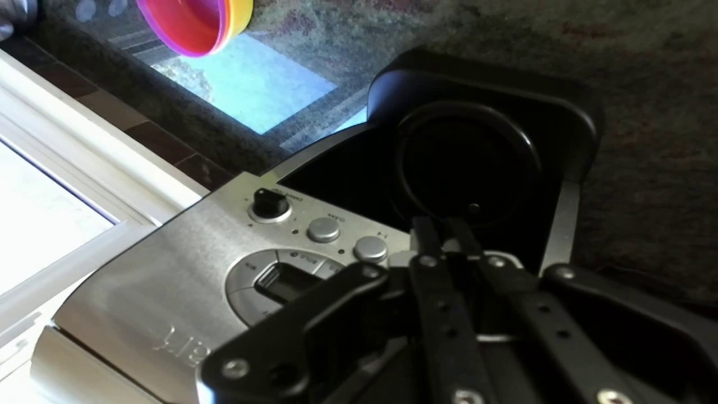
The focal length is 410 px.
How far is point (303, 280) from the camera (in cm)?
16.4
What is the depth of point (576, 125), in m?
0.30
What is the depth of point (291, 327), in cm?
9.7
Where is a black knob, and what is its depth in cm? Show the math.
Location: (270, 206)
Opposite edges: (254, 200), (287, 211)
Apparent size = √((287 - 254)² + (211 - 200)²) = 35 px
True size ≈ 1.7 cm
Depth = focal length × true size / apparent size = 410 × 1.7 / 35 = 19.9 cm
